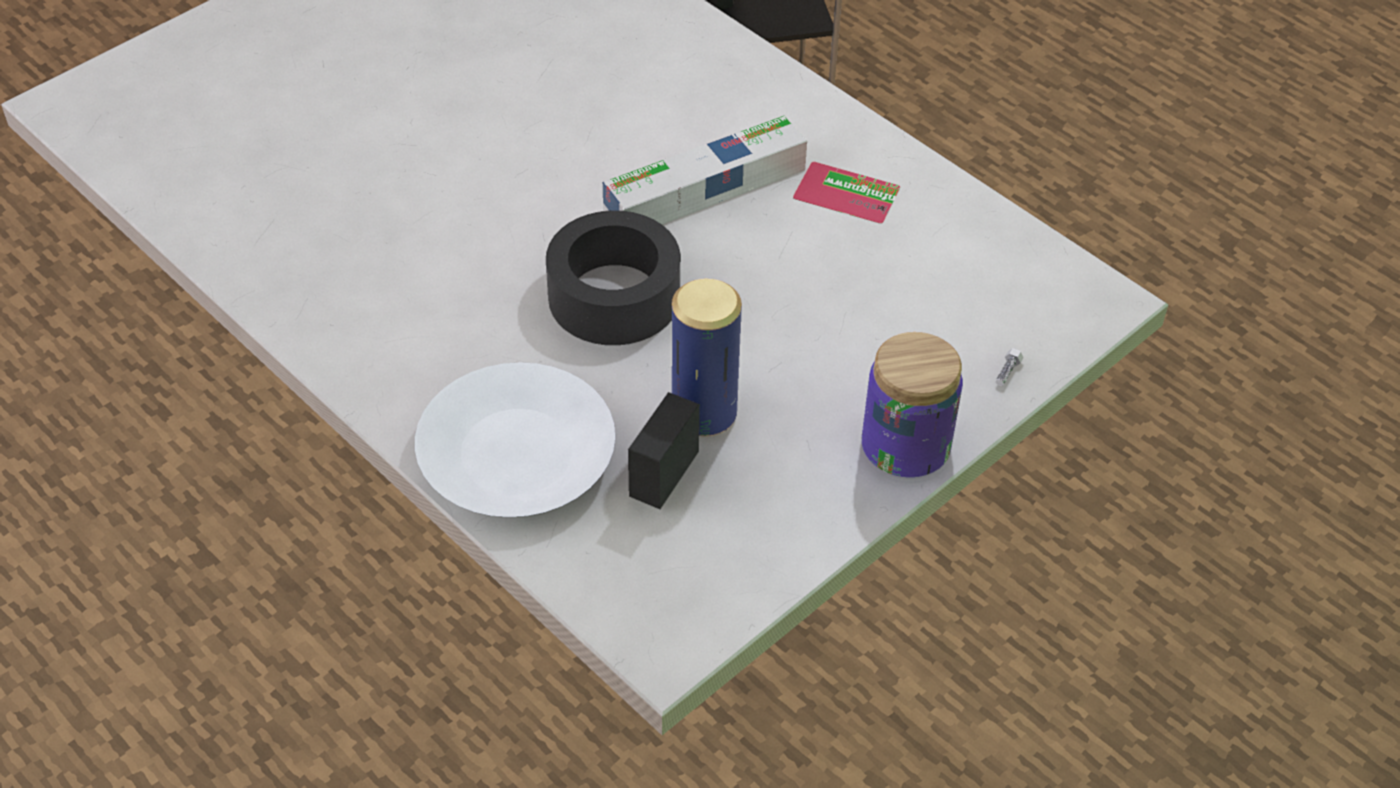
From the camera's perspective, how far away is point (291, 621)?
2370 mm

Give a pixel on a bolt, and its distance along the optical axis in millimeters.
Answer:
(1009, 365), 1550 millimeters

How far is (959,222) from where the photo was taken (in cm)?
167.5

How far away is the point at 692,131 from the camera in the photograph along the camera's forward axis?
175.0 cm

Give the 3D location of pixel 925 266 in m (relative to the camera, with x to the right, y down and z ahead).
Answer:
(0.197, -0.111, 1.638)

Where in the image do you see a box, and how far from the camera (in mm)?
[663,450], 1421 mm

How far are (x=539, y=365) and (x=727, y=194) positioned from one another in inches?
10.62

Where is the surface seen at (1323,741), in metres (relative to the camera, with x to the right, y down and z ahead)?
(0.756, 0.421, 2.277)

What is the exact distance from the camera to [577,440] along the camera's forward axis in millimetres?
1495

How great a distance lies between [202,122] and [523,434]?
0.50 m

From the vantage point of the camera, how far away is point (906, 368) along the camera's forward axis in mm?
1423

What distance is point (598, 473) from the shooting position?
145.5 centimetres

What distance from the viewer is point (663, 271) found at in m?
1.56

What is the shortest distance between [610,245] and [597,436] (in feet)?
0.68

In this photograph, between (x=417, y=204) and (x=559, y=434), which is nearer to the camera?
(x=559, y=434)

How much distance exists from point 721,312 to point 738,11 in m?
1.45

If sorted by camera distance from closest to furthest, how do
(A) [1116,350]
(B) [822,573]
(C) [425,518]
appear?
(B) [822,573] → (A) [1116,350] → (C) [425,518]

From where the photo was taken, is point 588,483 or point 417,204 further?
point 417,204

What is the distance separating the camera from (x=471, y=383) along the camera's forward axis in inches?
59.74
